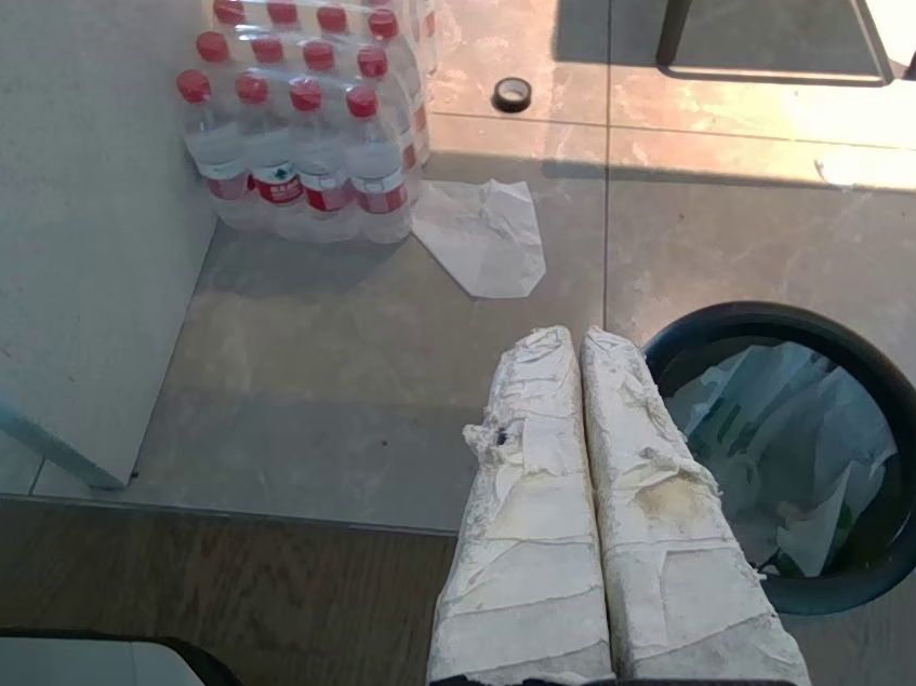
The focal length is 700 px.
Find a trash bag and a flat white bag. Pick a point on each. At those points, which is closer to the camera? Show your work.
Trash bag: at (794, 443), depth ≈ 54.0 cm
Flat white bag: at (487, 232), depth ≈ 93.5 cm
Comparison: 54.0 < 93.5
Closer: trash bag
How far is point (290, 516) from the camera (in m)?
0.75
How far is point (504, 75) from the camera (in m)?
1.08
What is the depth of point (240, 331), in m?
0.85
